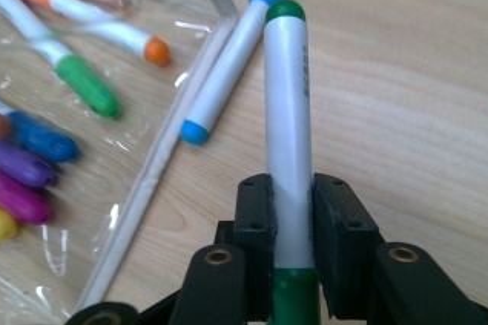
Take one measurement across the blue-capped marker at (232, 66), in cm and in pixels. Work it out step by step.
Actual size ~ 1.4 cm
Opposite edges: (218, 58), (241, 71)
Apparent size = sqrt((241 - 218)**2 + (71 - 58)**2) = 26 px
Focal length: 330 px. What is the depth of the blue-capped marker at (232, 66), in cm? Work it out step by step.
Depth = focal length * actual size / apparent size = 330 * 1.4 / 26 = 17.8 cm
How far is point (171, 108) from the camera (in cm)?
19.4
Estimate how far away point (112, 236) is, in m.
0.184
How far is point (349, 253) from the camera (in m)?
0.075
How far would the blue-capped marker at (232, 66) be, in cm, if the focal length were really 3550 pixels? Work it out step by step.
Depth = focal length * actual size / apparent size = 3550 * 1.4 / 26 = 191.2 cm
